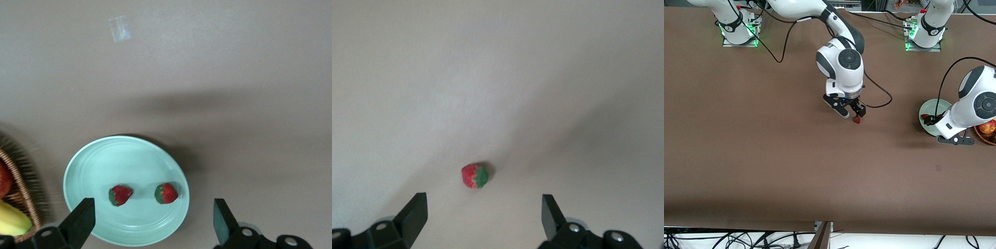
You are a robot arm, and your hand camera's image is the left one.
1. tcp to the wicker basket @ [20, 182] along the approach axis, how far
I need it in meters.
0.139 meters
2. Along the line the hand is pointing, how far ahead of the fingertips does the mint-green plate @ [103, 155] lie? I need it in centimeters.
15.3 centimeters
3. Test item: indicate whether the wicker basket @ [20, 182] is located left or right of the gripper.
left
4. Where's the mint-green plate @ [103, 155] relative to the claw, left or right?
left
